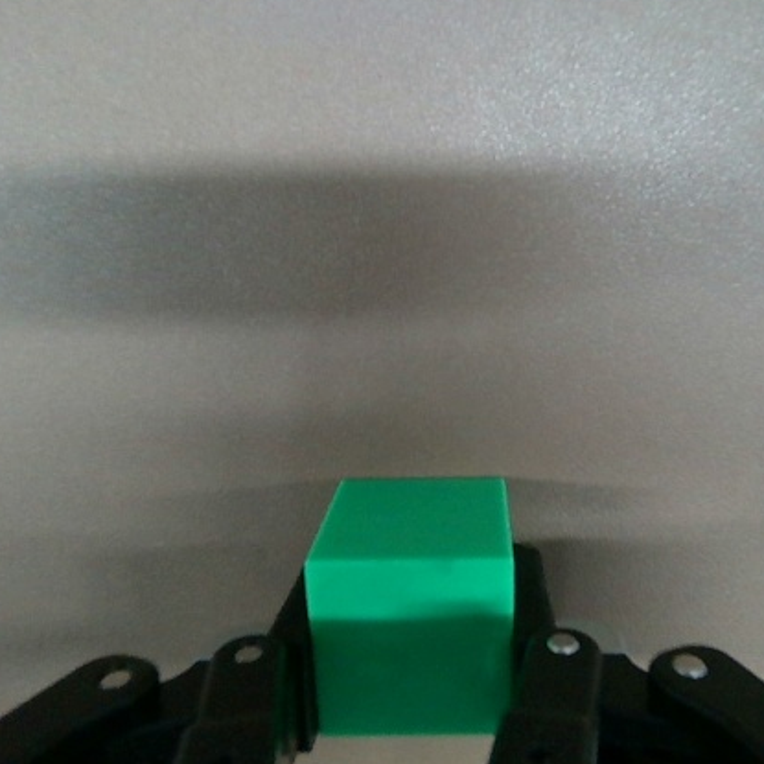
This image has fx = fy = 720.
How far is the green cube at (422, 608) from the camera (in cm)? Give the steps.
True size: about 3.5 cm
Edge pixels: (306, 608), (514, 608)
Size in the image = 514 - 306 = 208 px
Depth = focal length * true size / size in the image = 720 * 3.5 / 208 = 12.1 cm
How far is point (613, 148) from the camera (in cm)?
13.3
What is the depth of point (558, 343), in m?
0.141
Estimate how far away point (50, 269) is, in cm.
13.8
